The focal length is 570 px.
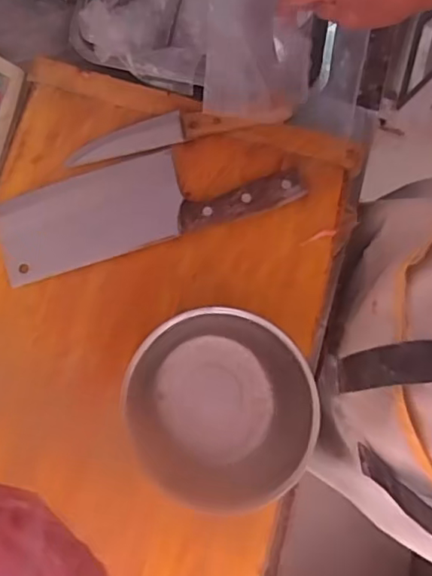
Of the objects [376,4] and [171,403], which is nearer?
[376,4]

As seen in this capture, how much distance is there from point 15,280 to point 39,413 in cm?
13.3

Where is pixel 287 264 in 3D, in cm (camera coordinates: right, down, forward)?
(7.2, -2.7, 60.3)

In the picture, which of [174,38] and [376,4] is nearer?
[376,4]

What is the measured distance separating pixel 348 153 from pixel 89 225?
0.284 m

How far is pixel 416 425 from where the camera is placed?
0.480 m

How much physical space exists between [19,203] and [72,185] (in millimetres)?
58

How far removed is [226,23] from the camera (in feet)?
1.652

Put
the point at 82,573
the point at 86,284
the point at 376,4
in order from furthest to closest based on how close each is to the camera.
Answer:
the point at 86,284 > the point at 376,4 > the point at 82,573

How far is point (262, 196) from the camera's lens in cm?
57.7

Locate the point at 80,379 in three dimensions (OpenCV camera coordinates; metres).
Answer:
(-0.137, 0.088, 0.567)

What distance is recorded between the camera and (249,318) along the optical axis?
51.5 centimetres

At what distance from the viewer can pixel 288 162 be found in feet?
1.968

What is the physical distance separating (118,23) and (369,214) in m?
0.356

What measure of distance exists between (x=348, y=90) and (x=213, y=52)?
0.711ft

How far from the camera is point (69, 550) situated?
1.228 feet

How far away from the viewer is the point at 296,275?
60.1 cm

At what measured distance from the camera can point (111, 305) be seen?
0.572 meters

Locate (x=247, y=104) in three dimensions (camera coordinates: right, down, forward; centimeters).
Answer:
(3.2, -18.9, 56.8)

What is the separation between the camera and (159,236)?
0.575 meters

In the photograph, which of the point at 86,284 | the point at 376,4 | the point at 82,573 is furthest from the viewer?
the point at 86,284

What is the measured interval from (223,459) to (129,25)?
18.25 inches

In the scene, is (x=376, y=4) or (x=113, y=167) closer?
(x=376, y=4)
